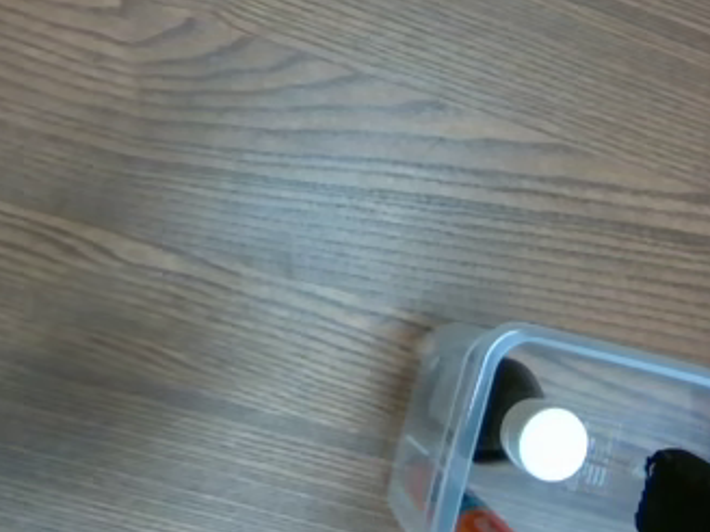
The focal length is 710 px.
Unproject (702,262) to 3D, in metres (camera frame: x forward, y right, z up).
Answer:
(0.443, 0.210, 0.003)

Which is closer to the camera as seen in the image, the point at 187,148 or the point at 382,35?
the point at 187,148

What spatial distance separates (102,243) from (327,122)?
0.136 m

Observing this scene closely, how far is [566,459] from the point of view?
29.5 cm

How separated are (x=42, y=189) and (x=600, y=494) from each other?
36.0 cm

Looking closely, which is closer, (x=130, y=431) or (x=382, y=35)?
(x=130, y=431)

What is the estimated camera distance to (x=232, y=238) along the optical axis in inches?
14.64

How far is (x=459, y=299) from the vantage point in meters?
0.405

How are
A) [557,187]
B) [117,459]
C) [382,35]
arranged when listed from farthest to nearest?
[557,187] > [382,35] > [117,459]

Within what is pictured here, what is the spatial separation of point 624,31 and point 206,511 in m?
0.365

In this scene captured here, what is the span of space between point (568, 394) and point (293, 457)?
0.165 meters

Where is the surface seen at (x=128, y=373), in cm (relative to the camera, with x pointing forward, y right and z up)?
(36.2, -11.8, -5.6)

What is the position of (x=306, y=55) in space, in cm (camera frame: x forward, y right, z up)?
(37.8, -2.7, 11.5)

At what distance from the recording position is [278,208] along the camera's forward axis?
0.377 meters

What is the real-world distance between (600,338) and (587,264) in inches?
1.75

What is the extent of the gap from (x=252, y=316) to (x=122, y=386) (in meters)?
0.076

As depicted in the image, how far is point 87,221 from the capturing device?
13.91 inches

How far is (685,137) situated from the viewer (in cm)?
43.6

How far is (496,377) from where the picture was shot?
329 millimetres

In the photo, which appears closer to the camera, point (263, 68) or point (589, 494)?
point (263, 68)

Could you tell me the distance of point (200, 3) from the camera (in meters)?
0.363

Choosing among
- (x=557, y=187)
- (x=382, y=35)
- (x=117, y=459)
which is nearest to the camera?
(x=117, y=459)

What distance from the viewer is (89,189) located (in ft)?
1.158
